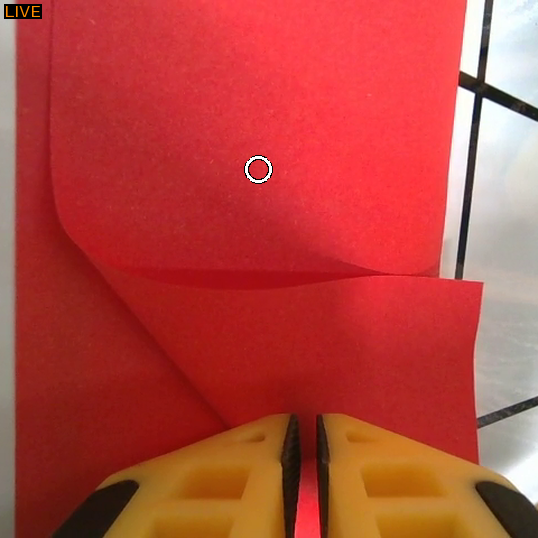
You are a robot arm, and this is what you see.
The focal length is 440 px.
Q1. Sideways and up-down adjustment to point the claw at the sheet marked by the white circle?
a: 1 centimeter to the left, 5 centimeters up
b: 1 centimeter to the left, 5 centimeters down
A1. a

